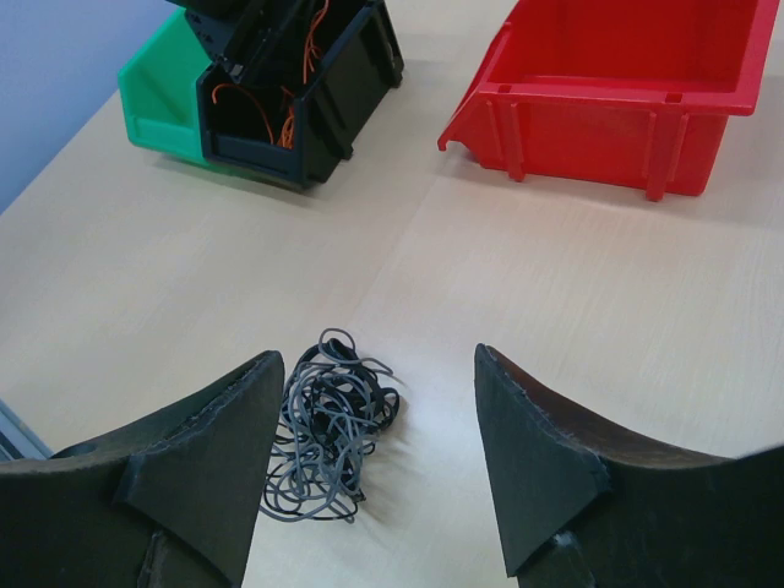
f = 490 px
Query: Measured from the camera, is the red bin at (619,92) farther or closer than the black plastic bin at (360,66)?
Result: closer
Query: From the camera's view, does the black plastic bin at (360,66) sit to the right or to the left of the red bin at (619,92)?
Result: left
